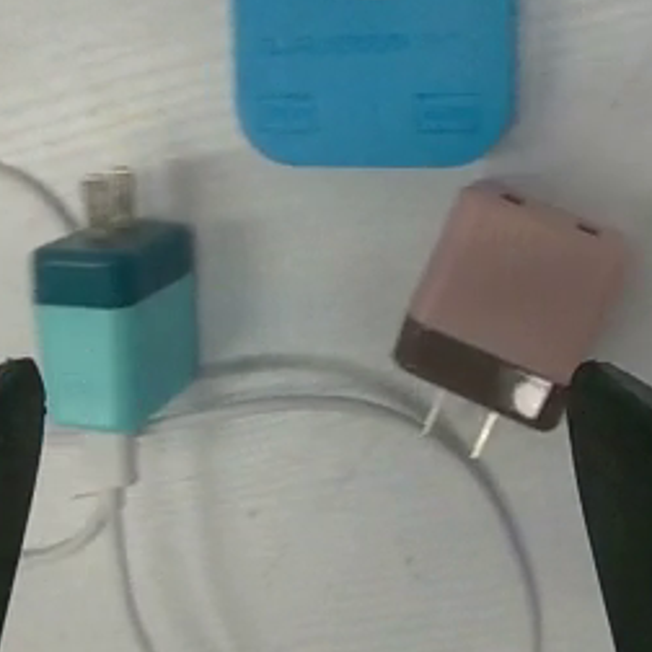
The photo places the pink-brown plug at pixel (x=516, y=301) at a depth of 22.0 centimeters.
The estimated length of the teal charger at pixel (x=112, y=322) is 6.3 centimeters.
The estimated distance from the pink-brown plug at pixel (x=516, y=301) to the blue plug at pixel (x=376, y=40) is 6.6 centimeters.
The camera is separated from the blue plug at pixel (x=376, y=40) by 22.8 centimeters.
